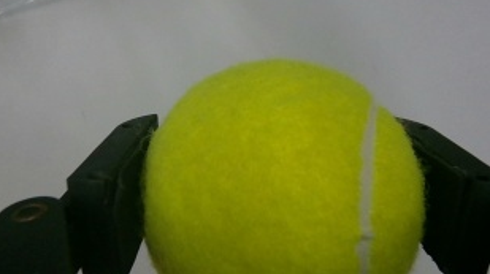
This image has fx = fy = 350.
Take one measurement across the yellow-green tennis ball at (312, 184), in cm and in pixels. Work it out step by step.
True span ≈ 5.8 cm
Endpoints: (146, 184), (422, 184)
Span in the image = 422 - 146 = 276 px
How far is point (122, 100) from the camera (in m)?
0.20
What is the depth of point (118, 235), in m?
0.07
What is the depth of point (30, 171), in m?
0.19
